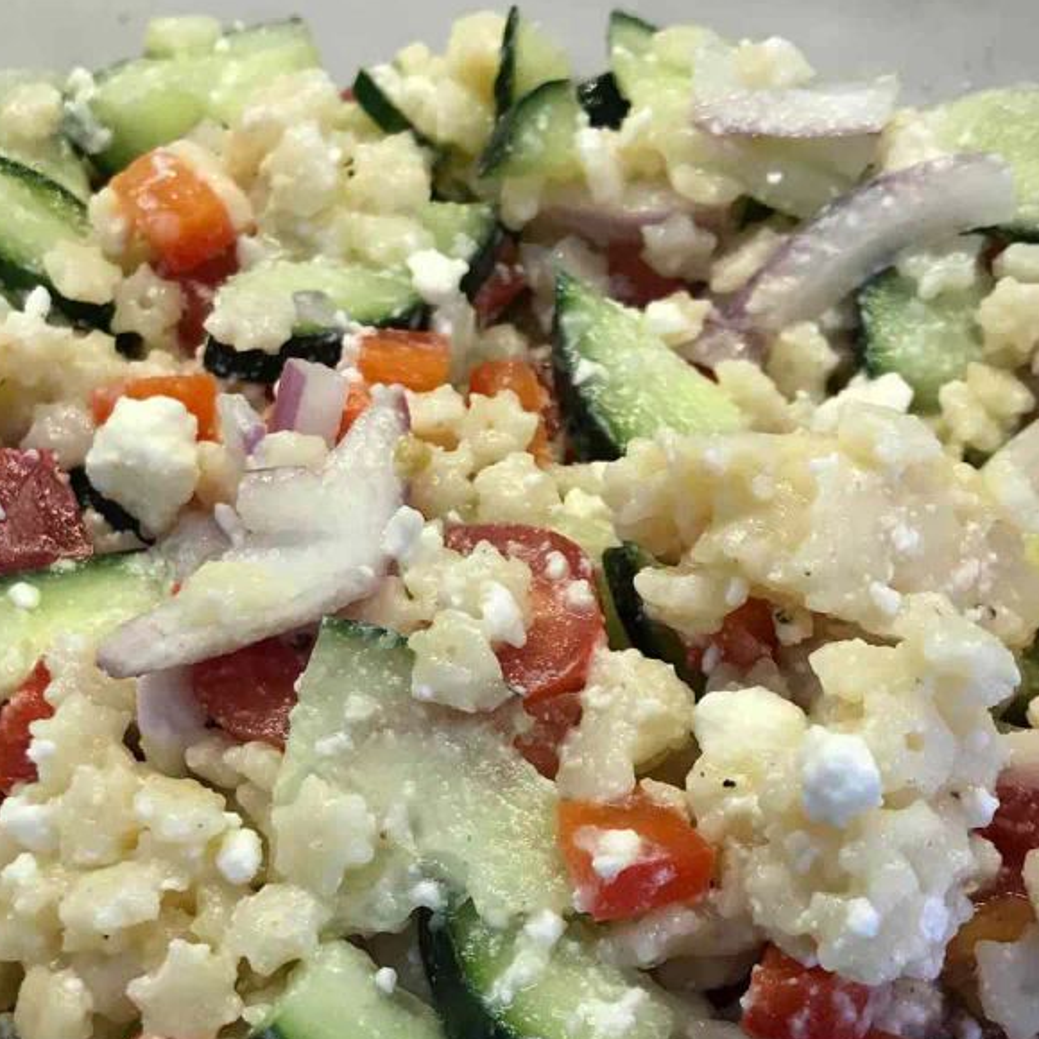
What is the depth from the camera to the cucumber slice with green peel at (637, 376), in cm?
23.8
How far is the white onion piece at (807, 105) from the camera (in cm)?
25.3
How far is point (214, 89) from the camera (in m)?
0.27
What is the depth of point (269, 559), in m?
0.21
